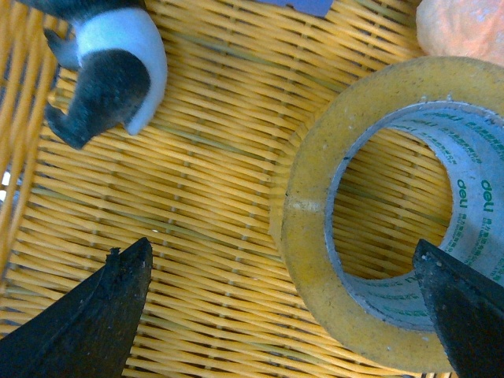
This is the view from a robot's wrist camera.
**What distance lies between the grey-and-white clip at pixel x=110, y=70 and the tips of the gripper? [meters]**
It measures 0.085 meters.

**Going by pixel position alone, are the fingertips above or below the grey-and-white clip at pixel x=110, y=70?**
In the picture, the fingertips are below the grey-and-white clip at pixel x=110, y=70.

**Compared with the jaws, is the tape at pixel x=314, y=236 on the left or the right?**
I'm going with right.

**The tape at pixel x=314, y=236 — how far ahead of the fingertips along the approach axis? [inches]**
The tape at pixel x=314, y=236 is 0.2 inches ahead.

